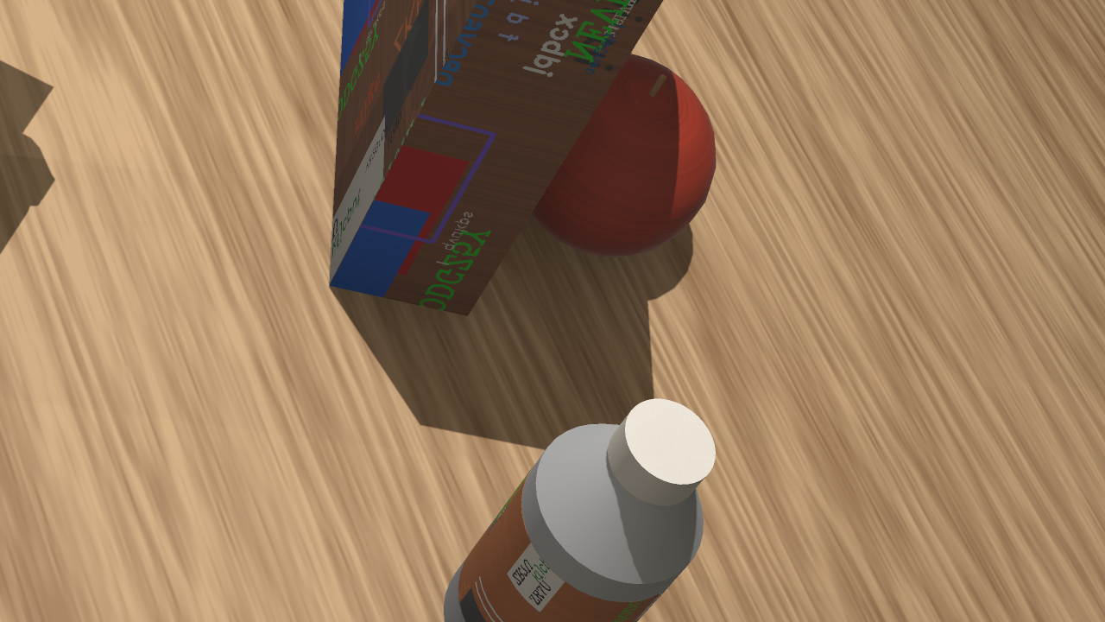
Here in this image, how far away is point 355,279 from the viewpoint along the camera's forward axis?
75.6 cm

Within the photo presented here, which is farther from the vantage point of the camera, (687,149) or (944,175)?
(944,175)

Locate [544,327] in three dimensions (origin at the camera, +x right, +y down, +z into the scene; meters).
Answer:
(-0.003, 0.006, 0.788)

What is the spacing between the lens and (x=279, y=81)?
0.808 metres

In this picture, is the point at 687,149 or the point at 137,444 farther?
the point at 687,149

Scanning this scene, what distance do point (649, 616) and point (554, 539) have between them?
115 mm

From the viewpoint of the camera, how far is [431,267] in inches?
29.57

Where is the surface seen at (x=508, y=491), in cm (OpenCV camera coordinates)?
(-1.6, 6.5, 73.8)

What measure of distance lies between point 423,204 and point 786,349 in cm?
18.5

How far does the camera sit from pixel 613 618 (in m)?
0.647

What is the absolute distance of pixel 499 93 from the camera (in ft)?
2.222

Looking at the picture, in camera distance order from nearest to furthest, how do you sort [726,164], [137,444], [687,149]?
1. [137,444]
2. [687,149]
3. [726,164]

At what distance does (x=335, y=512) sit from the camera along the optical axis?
27.73 inches

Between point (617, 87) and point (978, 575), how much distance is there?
0.237 meters

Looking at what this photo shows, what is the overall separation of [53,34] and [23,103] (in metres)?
0.038

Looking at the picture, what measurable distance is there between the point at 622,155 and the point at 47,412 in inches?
9.04

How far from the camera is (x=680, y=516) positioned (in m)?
0.628

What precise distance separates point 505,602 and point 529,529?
3.4 cm

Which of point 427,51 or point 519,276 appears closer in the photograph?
point 427,51

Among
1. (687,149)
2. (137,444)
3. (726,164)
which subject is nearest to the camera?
(137,444)

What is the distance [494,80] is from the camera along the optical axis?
672 mm

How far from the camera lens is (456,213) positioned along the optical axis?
72.7 centimetres

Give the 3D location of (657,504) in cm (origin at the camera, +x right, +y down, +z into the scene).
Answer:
(3.2, 5.8, 61.8)
